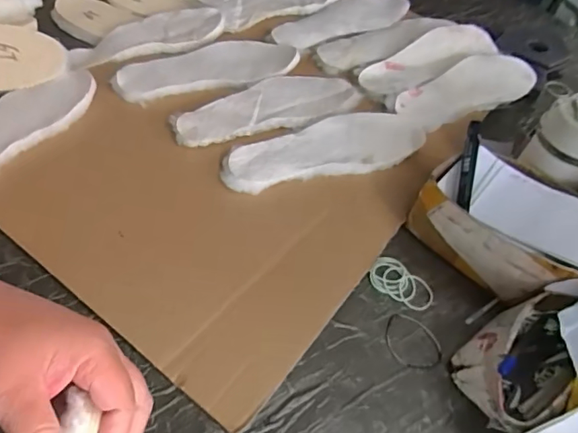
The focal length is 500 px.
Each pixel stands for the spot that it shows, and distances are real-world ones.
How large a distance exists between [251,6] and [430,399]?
68.5 cm

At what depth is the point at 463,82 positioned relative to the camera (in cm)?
78.7

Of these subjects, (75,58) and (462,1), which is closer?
(75,58)

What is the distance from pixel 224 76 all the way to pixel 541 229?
1.510 feet

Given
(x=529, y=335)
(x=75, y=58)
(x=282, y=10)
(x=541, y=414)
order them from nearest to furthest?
(x=541, y=414), (x=529, y=335), (x=75, y=58), (x=282, y=10)

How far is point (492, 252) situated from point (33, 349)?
1.544ft

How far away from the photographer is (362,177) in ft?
2.206

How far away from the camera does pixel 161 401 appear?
460 millimetres

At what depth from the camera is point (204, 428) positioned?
45.2 cm

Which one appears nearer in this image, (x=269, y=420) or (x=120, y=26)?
(x=269, y=420)

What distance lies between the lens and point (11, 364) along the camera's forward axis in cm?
24.0

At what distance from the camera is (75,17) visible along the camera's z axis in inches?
31.26

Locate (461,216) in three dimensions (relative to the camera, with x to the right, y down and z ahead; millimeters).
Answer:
(184, -1, 573)

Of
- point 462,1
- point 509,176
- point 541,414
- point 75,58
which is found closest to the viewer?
point 541,414

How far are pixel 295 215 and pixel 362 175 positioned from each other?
4.35 inches

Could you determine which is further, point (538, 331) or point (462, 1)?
point (462, 1)

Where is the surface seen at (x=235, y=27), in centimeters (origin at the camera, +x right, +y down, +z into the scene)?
(-9.5, -32.2, 83.4)

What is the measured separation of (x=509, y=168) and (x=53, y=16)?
733 millimetres

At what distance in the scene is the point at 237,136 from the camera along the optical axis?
672mm

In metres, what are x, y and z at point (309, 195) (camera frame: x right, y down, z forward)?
(0.023, -0.027, 0.642)

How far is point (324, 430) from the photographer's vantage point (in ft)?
1.563

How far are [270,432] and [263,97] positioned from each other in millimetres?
448

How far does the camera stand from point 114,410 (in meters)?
0.261
